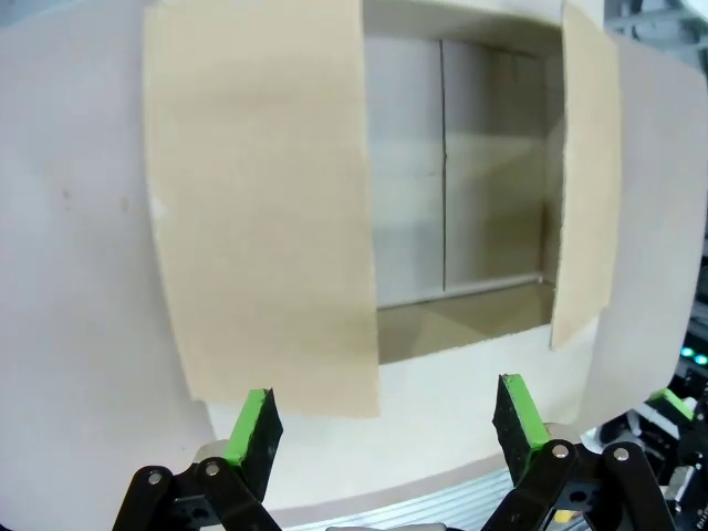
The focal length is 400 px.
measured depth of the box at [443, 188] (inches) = 13.9
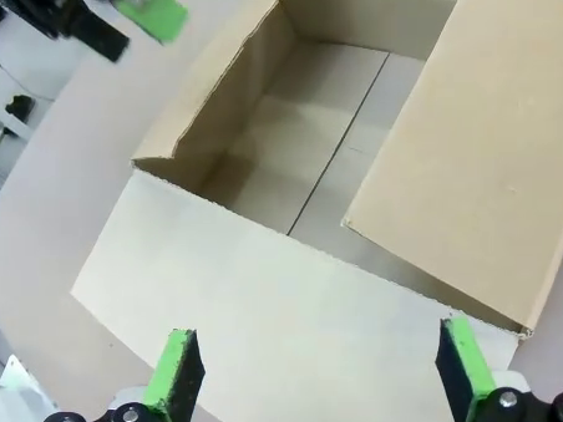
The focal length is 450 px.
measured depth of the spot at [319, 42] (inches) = 18.4
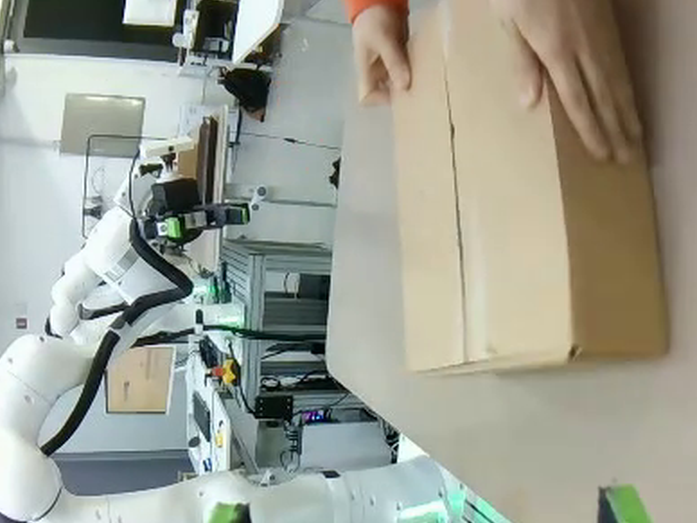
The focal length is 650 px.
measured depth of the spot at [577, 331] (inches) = 18.2
